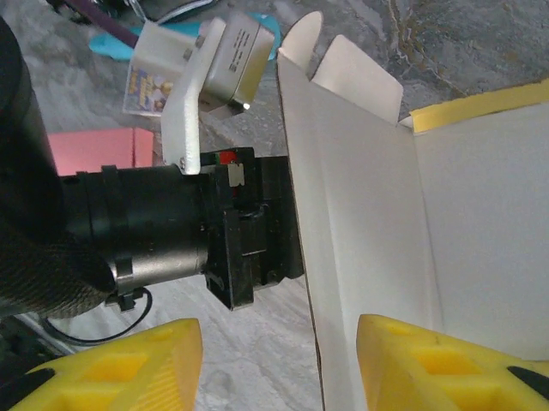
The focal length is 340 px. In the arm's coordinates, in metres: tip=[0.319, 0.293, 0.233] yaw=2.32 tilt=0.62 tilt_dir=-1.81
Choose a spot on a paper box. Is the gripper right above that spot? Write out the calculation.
Paper box: at (424, 217)
Where the gripper would land: (368, 259)
Error right in the image ~ 0.046 m
Error up in the image ~ 0.035 m
Image right, in the arm's axes = (cos(yaw), sin(yaw)) = (cos(2.32), sin(2.32)) = (-0.681, 0.732)
Image up, in the arm's axes = (-sin(yaw), cos(yaw)) = (-0.732, -0.681)
Move = error right * image right + error up * image up = 0.046 * (-0.681, 0.732) + 0.035 * (-0.732, -0.681) = (-0.057, 0.010) m
New position = tip + move = (0.319, 0.293) + (-0.057, 0.010) = (0.262, 0.303) m
Distance to move = sqrt((-0.057)**2 + 0.010**2) = 0.058 m
Lined up (within 0.02 m)? 0.058 >= 0.02, so no
